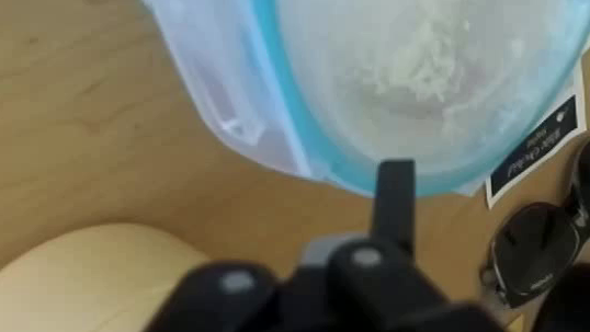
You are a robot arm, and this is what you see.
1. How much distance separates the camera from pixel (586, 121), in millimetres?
It's roughly 460 millimeters from the lens.
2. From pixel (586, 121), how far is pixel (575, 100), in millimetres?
Best guess: 23 millimeters.
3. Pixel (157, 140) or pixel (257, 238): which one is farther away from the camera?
I think pixel (257, 238).
